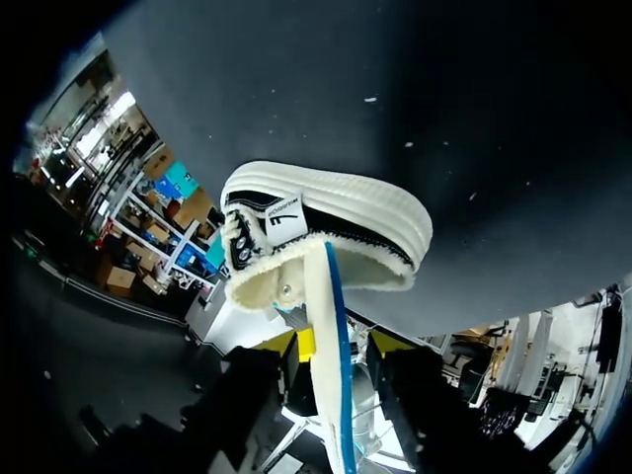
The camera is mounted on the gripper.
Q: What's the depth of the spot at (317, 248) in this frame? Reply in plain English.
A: Looking through the camera, the spot at (317, 248) is about 13.6 cm away.
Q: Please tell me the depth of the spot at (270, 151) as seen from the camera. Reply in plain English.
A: Relative to the camera, the spot at (270, 151) sits at a depth of 16.8 cm.
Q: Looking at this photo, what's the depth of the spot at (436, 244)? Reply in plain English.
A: The depth of the spot at (436, 244) is 15.5 cm.
